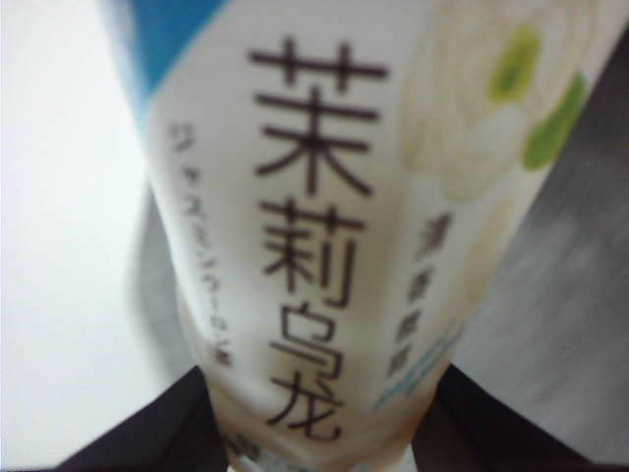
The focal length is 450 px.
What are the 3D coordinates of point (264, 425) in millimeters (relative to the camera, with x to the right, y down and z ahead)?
(-10, 33, 78)

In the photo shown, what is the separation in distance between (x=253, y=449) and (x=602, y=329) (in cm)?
19.4

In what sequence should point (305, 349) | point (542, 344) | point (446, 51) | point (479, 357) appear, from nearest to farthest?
point (446, 51) → point (305, 349) → point (542, 344) → point (479, 357)

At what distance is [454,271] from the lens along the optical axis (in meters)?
0.06

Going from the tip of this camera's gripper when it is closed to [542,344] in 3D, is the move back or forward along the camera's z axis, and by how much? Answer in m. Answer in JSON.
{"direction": "forward", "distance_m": 0.113}

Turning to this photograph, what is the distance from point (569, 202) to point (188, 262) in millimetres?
209

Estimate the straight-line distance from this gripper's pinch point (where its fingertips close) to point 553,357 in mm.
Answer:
164

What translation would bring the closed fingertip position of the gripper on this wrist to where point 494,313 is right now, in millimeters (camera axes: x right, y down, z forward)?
(98, 14, 132)

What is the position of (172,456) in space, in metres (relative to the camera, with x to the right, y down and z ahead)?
(-0.025, 0.037, 0.075)

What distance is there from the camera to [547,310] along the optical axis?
0.23 m

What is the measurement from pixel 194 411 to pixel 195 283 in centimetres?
3.1

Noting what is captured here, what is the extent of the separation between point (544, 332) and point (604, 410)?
43 millimetres

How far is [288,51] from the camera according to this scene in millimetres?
42

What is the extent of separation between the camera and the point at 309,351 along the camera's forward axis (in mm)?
64

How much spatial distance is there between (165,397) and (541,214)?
20.7 centimetres

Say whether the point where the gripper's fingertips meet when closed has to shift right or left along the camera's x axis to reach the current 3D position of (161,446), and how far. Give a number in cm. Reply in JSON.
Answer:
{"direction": "left", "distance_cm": 2.7}

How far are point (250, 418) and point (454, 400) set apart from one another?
38 millimetres

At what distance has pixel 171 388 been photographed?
90 millimetres

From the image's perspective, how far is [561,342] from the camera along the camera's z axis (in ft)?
0.75

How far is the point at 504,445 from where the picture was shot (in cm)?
7.0

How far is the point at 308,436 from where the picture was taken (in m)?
0.08

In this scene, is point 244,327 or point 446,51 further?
point 244,327

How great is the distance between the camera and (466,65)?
4.2cm

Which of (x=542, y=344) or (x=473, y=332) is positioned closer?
(x=542, y=344)

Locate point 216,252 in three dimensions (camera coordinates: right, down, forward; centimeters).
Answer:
(-1.4, 0.2, 5.9)

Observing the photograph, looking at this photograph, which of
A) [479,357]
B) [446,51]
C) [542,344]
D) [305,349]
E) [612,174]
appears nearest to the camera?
[446,51]
